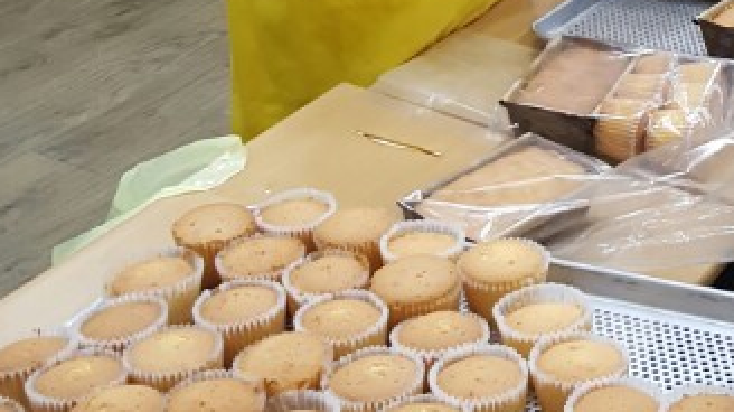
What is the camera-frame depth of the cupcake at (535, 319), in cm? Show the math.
Edges: (497, 338), (585, 297)
True size across the line of sight ≈ 8.4 cm
Apparent size = √((585 - 497)² + (338 - 297)²) = 97 px
Focal length ≈ 1440 px
Depth = focal length · true size / apparent size = 1440 · 8.4 / 97 = 124.7 cm
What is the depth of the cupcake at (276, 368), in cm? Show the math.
Edges: (234, 371), (332, 352)
True size across the line of sight ≈ 8.2 cm
Apparent size = √((332 - 234)² + (371 - 352)²) = 100 px
Depth = focal length · true size / apparent size = 1440 · 8.2 / 100 = 118.1 cm
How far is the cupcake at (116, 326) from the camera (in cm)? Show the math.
Edges: (75, 330), (167, 318)
True size across the line of sight ≈ 7.9 cm
Apparent size = √((167 - 75)² + (330 - 318)²) = 93 px
Depth = focal length · true size / apparent size = 1440 · 7.9 / 93 = 122.3 cm
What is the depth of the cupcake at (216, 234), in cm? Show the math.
Edges: (253, 215), (203, 282)
True size across the line of sight ≈ 7.9 cm
Apparent size = √((253 - 203)² + (282 - 215)²) = 84 px
Depth = focal length · true size / apparent size = 1440 · 7.9 / 84 = 135.4 cm
